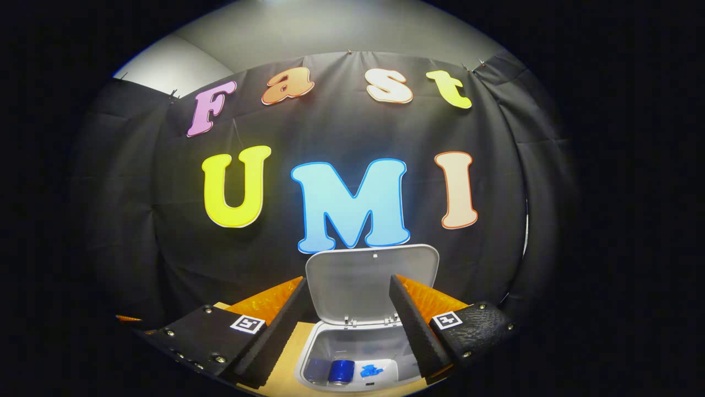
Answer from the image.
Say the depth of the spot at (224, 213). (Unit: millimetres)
489 millimetres.
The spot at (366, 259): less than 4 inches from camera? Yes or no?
No.
